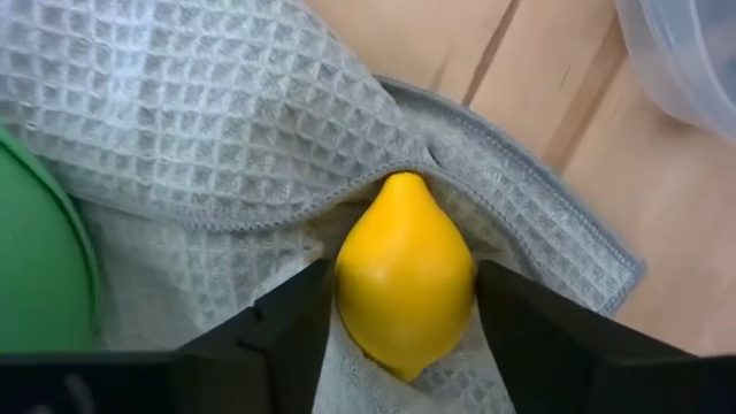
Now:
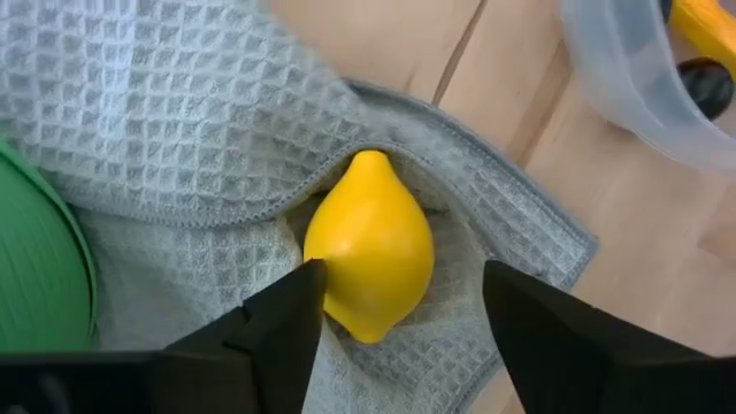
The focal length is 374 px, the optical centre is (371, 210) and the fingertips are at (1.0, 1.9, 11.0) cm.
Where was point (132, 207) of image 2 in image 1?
[141, 204]
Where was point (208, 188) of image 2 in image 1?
[226, 187]
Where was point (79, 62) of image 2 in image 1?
[87, 41]
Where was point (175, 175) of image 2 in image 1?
[190, 171]
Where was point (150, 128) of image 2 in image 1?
[164, 118]
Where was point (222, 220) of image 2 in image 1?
[239, 224]
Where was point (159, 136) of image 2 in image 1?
[174, 127]
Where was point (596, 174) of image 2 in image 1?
[647, 173]
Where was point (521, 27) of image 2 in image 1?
[570, 5]
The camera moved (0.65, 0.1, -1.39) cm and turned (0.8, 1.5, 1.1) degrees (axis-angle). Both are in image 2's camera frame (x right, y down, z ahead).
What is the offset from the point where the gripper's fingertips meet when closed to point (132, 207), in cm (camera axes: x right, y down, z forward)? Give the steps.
In image 1: (141, 204)
Lens distortion: small
Without the rotation = (141, 204) rotated by (-0.8, -1.5, -1.1) degrees = (127, 214)
Parallax in y = 214 − 207 = 7 px, too small to triangulate
Estimated depth ≈ 12.1 cm
Right of the camera = (x − centre x) × depth / focal length = (132 − 371) × 12.1 / 374 = -7.7 cm
Down from the camera = (y − centre y) × depth / focal length = (207 − 210) × 12.1 / 374 = -0.1 cm
Offset = (right, down, depth) − fingertips = (-7.7, -0.1, 12.1) − (1.0, 1.9, 11.0) = (-8.7, -2.0, 1.1) cm
Between the fingers? no
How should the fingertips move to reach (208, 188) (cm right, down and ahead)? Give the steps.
In image 1: (226, 187)
Lens distortion: small
Without the rotation = (226, 187) rotated by (-0.8, -1.5, -1.1) degrees = (214, 195)
Parallax in y = 195 − 188 = 7 px, too small to triangulate
Estimated depth ≈ 11.9 cm
Right of the camera = (x − centre x) × depth / focal length = (208 − 371) × 11.9 / 374 = -5.2 cm
Down from the camera = (y − centre y) × depth / focal length = (188 − 210) × 11.9 / 374 = -0.7 cm
Offset = (right, down, depth) − fingertips = (-5.2, -0.7, 11.9) − (1.0, 1.9, 11.0) = (-6.2, -2.6, 0.9) cm
Between the fingers? no
